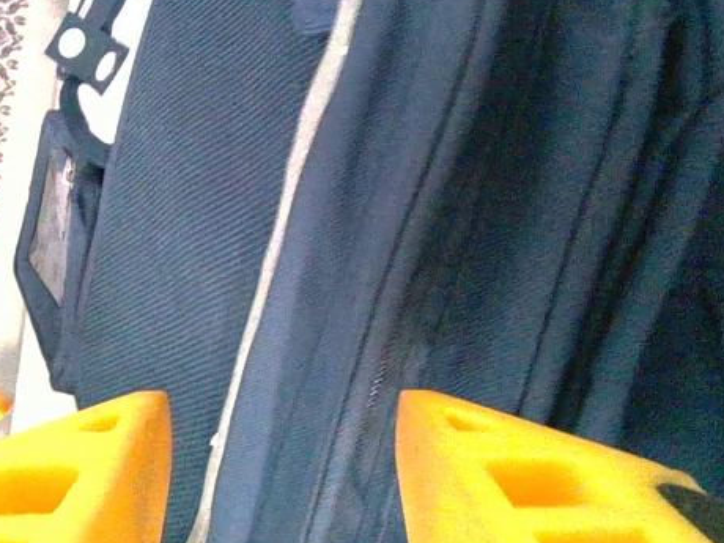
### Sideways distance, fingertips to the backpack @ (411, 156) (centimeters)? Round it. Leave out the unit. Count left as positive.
-3

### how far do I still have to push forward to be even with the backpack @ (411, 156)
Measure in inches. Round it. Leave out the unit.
2

